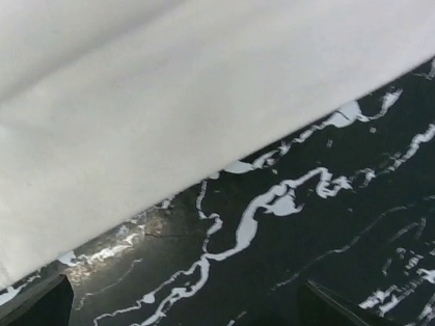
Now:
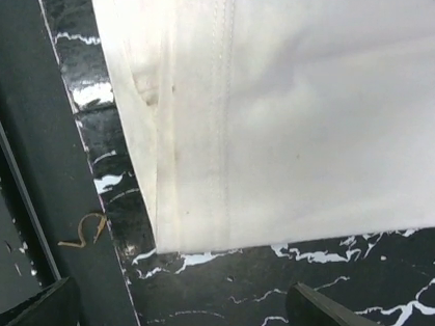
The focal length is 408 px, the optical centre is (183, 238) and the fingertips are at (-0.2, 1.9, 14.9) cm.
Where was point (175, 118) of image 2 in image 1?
out of view
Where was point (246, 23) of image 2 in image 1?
out of view
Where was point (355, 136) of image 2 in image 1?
[68, 151]
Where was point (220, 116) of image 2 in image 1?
out of view
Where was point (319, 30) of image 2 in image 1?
out of view
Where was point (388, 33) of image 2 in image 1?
[42, 65]
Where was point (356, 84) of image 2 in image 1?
[43, 111]
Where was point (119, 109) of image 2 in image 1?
out of view
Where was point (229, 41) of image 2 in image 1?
out of view
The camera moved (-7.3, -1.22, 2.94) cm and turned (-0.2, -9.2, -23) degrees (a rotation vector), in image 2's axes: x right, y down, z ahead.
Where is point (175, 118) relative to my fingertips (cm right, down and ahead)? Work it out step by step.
In image 1: out of view, so can't triangulate
Depth by eye ≈ 15.5 cm
Right of the camera = (x − centre x) × depth / focal length = (175 − 183) × 15.5 / 408 = -0.3 cm
Down from the camera = (y − centre y) × depth / focal length = (118 − 238) × 15.5 / 408 = -4.6 cm
From the fingertips = (right, down, depth) − fingertips = (-0.3, -4.6, 15.5) − (-0.2, 1.9, 14.9) = (-0.1, -6.5, 0.6) cm
Between the fingers? no
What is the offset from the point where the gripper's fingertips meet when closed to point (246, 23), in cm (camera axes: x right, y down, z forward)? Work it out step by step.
In image 1: out of view, so can't triangulate
Depth by eye ≈ 14.4 cm
Right of the camera = (x − centre x) × depth / focal length = (246 − 183) × 14.4 / 408 = 2.2 cm
Down from the camera = (y − centre y) × depth / focal length = (23 − 238) × 14.4 / 408 = -7.6 cm
From the fingertips = (right, down, depth) − fingertips = (2.2, -7.6, 14.4) − (-0.2, 1.9, 14.9) = (2.4, -9.5, -0.5) cm
Between the fingers? no
